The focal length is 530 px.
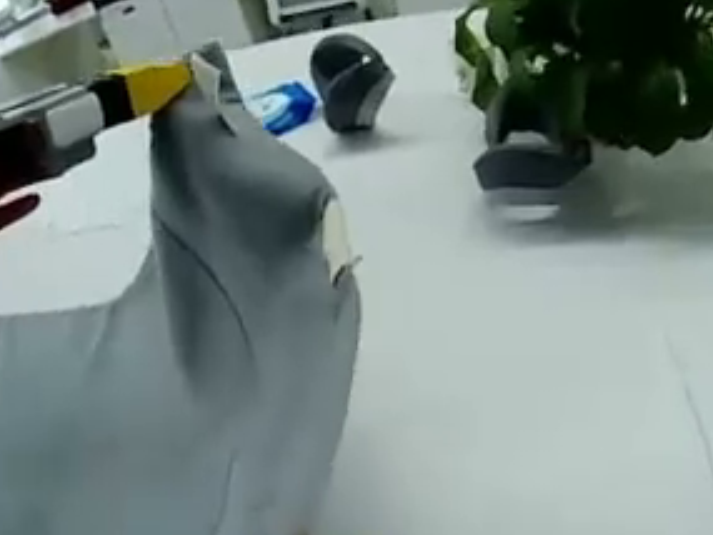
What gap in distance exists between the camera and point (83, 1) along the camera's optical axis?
3.136m

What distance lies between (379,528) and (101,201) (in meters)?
0.610

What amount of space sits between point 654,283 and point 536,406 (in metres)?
0.172

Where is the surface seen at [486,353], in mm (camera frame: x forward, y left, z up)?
(402, -103, -65)

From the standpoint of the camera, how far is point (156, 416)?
404 millimetres

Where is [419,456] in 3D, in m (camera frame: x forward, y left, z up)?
(0.348, -0.046, -0.128)

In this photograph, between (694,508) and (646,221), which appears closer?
(694,508)

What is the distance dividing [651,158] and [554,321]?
0.293m

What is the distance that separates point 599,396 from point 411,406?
14.3 cm

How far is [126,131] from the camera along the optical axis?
88.3 cm

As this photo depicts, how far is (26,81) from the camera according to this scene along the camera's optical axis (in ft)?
9.136

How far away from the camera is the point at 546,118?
1.745 feet

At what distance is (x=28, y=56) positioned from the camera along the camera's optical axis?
2.776 meters

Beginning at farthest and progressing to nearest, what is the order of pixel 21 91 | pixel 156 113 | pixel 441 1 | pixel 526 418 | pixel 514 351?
1. pixel 21 91
2. pixel 441 1
3. pixel 514 351
4. pixel 526 418
5. pixel 156 113

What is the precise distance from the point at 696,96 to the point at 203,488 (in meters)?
0.521

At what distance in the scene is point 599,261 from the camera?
17.78 inches

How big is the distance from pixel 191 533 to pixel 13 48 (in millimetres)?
3439

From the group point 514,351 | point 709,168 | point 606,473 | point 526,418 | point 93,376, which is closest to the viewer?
point 606,473

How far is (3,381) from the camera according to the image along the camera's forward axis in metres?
0.465

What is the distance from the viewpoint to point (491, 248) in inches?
19.20

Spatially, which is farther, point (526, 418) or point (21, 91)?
point (21, 91)

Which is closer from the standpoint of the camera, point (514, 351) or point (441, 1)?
point (514, 351)

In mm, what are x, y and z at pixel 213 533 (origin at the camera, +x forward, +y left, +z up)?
(319, 93, -182)
